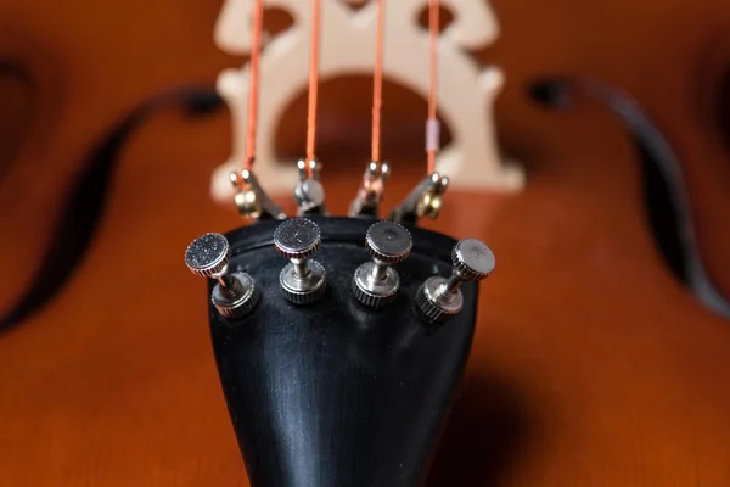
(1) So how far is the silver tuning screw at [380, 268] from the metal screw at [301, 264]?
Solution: 1.7 centimeters
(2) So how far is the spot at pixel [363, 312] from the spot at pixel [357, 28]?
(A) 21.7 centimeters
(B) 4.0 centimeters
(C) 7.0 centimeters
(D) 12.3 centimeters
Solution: D
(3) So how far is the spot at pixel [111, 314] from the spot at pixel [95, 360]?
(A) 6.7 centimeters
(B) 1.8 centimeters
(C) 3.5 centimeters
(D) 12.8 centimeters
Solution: B
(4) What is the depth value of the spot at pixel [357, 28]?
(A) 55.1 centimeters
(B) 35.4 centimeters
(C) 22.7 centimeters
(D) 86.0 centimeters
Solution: B
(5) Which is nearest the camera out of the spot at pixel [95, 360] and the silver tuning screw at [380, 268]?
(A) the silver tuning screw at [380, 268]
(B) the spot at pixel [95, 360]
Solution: A
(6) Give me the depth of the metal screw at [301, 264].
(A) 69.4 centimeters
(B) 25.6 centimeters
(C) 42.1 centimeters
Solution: B
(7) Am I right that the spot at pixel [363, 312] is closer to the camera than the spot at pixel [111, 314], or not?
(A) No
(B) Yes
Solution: B
